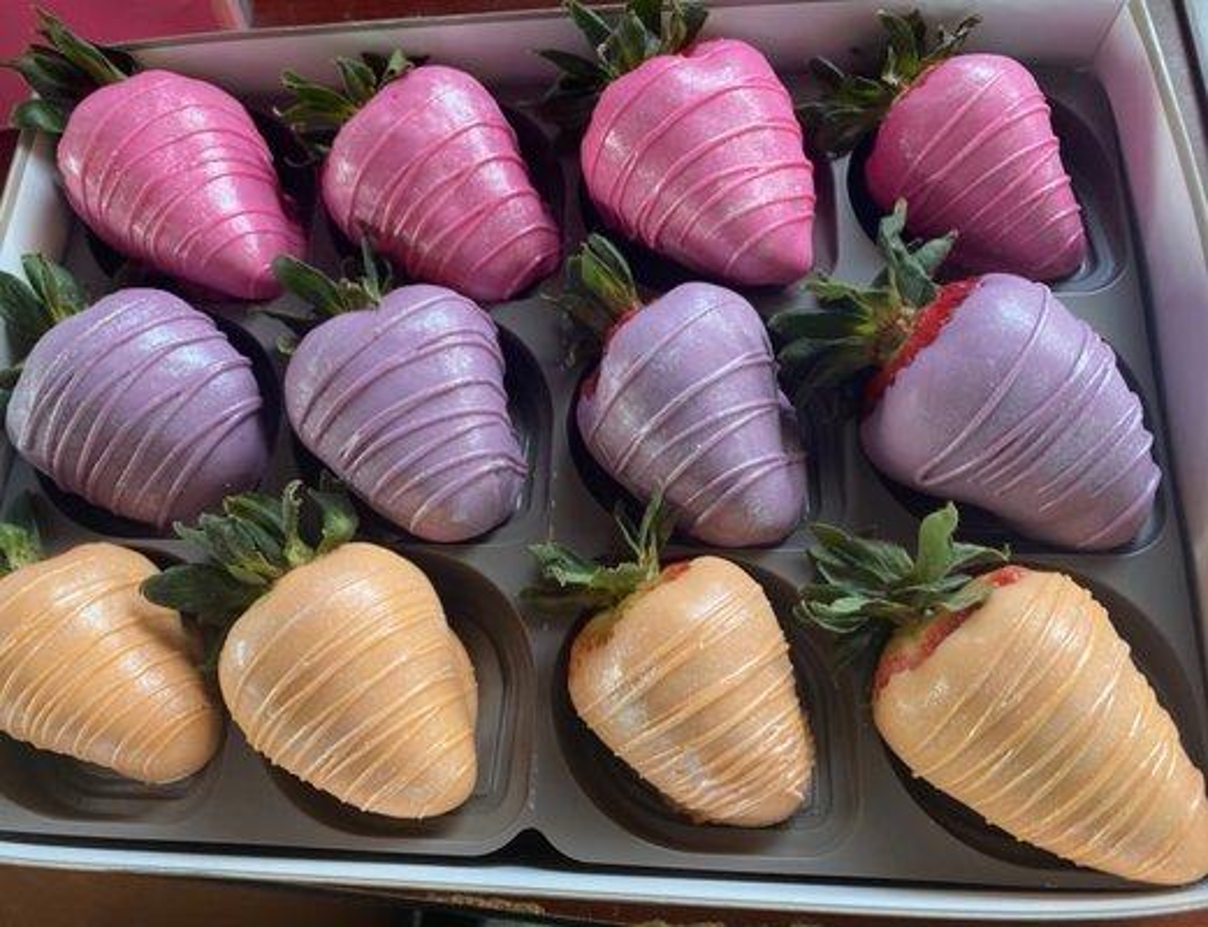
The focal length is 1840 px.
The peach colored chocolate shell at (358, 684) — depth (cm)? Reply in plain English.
Roughly 29.1 cm.
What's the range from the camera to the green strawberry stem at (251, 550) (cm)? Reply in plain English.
Depth: 30.0 cm.
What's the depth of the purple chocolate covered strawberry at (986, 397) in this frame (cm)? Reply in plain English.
It's about 29.5 cm away.
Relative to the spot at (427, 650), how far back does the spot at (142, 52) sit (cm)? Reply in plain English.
The gap is 4.9 cm.
